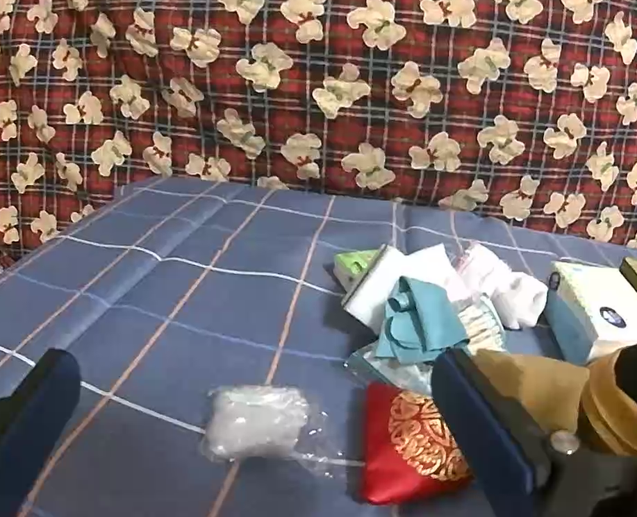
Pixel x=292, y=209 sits 22 in from the camera.
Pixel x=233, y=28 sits 20 in from the camera.
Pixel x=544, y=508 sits 2 in from the camera.
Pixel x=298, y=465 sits 8 in from the camera.
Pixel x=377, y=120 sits 22 in from the camera.
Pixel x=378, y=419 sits 9 in from the camera.
